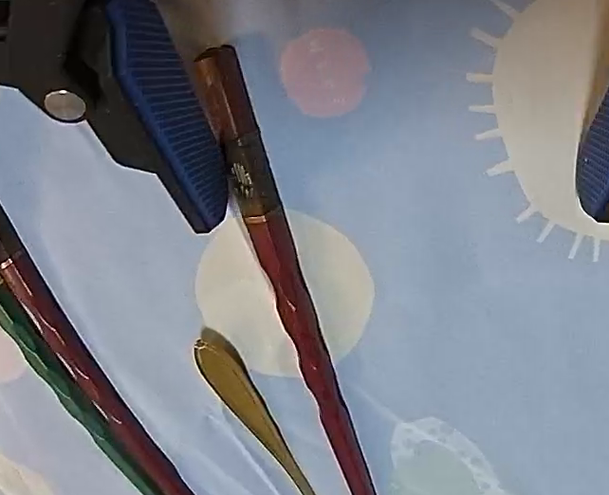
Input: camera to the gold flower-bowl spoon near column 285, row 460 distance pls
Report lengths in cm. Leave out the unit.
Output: 16.9
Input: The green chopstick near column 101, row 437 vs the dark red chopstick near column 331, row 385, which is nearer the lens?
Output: dark red chopstick
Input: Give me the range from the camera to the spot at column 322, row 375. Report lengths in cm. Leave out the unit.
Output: 15.2
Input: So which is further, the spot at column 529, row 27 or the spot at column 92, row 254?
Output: spot at column 92, row 254
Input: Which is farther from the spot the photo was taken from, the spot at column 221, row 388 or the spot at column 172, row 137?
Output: spot at column 221, row 388
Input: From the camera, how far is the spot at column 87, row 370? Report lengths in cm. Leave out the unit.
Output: 16.7
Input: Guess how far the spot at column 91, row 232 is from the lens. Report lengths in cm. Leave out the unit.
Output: 14.7
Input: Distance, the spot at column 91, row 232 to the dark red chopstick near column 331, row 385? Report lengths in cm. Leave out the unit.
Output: 7.6
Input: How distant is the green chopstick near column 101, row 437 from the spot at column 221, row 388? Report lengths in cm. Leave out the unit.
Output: 5.5
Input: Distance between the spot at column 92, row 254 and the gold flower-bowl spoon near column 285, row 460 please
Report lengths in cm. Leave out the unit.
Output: 8.4
